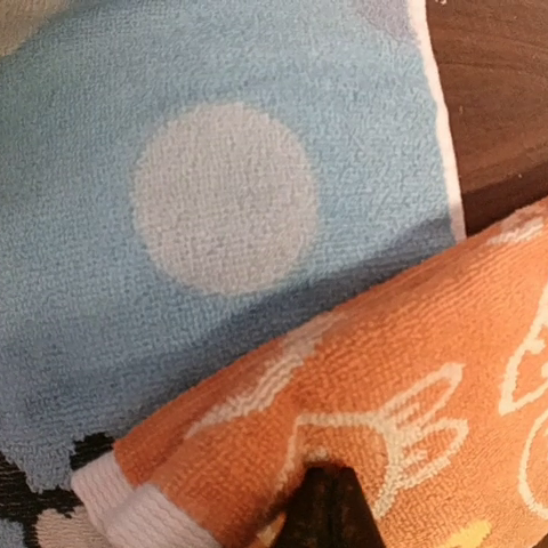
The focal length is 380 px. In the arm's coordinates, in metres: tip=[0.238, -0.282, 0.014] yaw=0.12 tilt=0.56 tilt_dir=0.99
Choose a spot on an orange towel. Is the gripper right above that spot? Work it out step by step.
Orange towel: pixel (474, 385)
Where the gripper would land: (321, 475)
Offset right in the picture ≈ 0.036 m
Offset up in the picture ≈ 0.027 m
Picture right, in the arm's axes = (cos(yaw), sin(yaw)) = (cos(0.12), sin(0.12)) = (0.993, 0.120)
Picture up, in the arm's axes = (-sin(yaw), cos(yaw)) = (-0.120, 0.993)
Move = offset right × picture right + offset up × picture up = 0.036 × (0.993, 0.120) + 0.027 × (-0.120, 0.993) = (0.033, 0.031) m
Target = tip + move = (0.238, -0.282) + (0.033, 0.031) = (0.271, -0.251) m
Length of the move = √(0.033² + 0.031²) = 0.045 m
Lined up (within 0.02 m)? 0.045 ≥ 0.02, so no
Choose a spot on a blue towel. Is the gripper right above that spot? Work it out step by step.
Blue towel: pixel (185, 176)
Where the gripper would land: (321, 475)
Offset right in the picture ≈ -0.036 m
Offset up in the picture ≈ 0.078 m
Picture right, in the arm's axes = (cos(yaw), sin(yaw)) = (cos(0.12), sin(0.12)) = (0.993, 0.120)
Picture up, in the arm's axes = (-sin(yaw), cos(yaw)) = (-0.120, 0.993)
Move = offset right × picture right + offset up × picture up = -0.036 × (0.993, 0.120) + 0.078 × (-0.120, 0.993) = (-0.045, 0.073) m
Target = tip + move = (0.238, -0.282) + (-0.045, 0.073) = (0.193, -0.209) m
Length of the move = √((-0.045)² + 0.073²) = 0.086 m
Lined up (within 0.02 m)? 0.086 ≥ 0.02, so no
